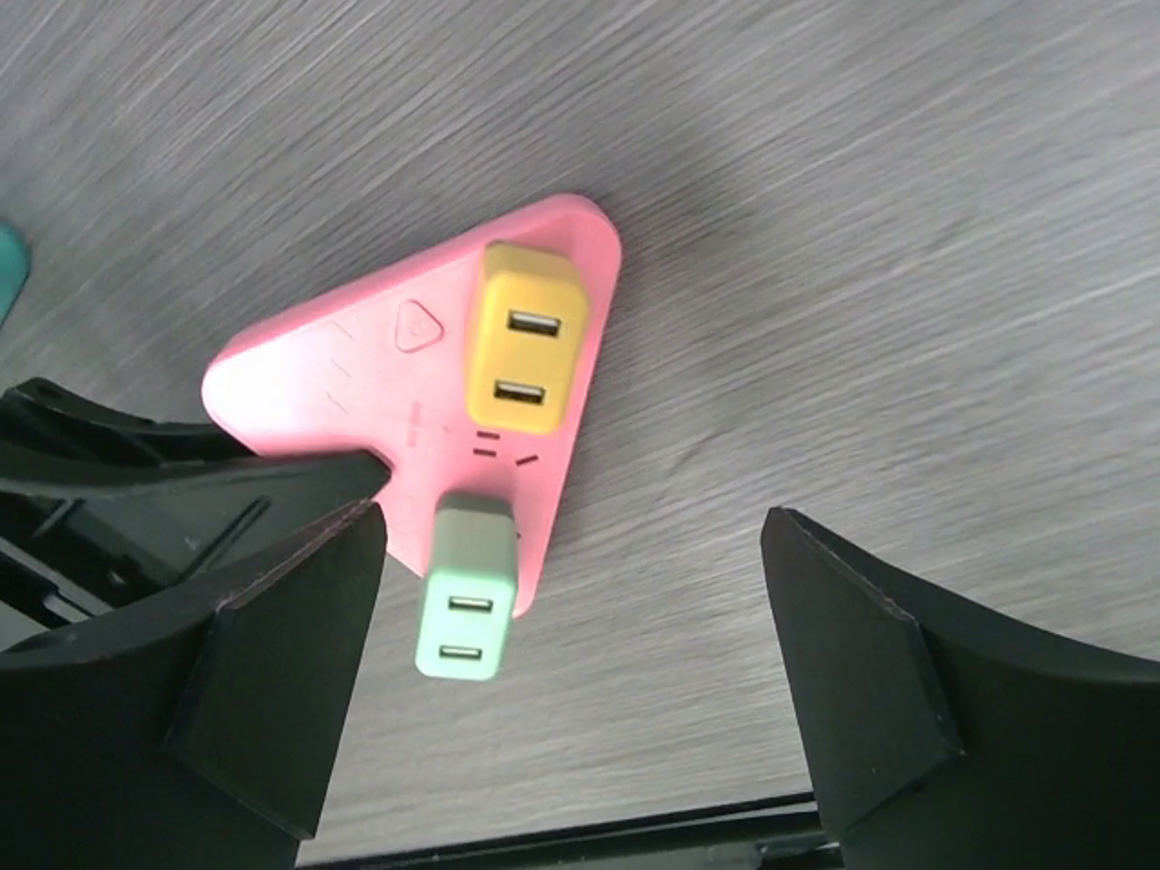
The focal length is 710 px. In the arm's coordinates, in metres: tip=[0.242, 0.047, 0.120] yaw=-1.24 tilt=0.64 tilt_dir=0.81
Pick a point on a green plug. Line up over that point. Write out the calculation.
Green plug: at (473, 575)
Where the gripper would land: (674, 395)
Offset right in the picture ≈ -0.039 m
Offset up in the picture ≈ -0.036 m
Picture right, in the arm's axes = (cos(yaw), sin(yaw)) = (cos(-1.24), sin(-1.24)) = (0.325, -0.946)
Picture up, in the arm's axes = (-sin(yaw), cos(yaw)) = (0.946, 0.325)
Move = offset right × picture right + offset up × picture up = -0.039 × (0.325, -0.946) + (-0.036) × (0.946, 0.325) = (-0.047, 0.025) m
Goal = tip + move = (0.242, 0.047) + (-0.047, 0.025) = (0.195, 0.072) m
Length of the move = √((-0.047)² + 0.025²) = 0.053 m
Lined up already (within 0.02 m)? 0.053 ≥ 0.02, so no
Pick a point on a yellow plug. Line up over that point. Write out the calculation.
Yellow plug: at (530, 312)
Where the gripper would land: (674, 395)
Offset right in the picture ≈ -0.025 m
Offset up in the picture ≈ 0.037 m
Picture right, in the arm's axes = (cos(yaw), sin(yaw)) = (cos(-1.24), sin(-1.24)) = (0.325, -0.946)
Picture up, in the arm's axes = (-sin(yaw), cos(yaw)) = (0.946, 0.325)
Move = offset right × picture right + offset up × picture up = -0.025 × (0.325, -0.946) + 0.037 × (0.946, 0.325) = (0.027, 0.036) m
Goal = tip + move = (0.242, 0.047) + (0.027, 0.036) = (0.269, 0.083) m
Length of the move = √(0.027² + 0.036²) = 0.045 m
Lined up already (within 0.02 m)? 0.045 ≥ 0.02, so no
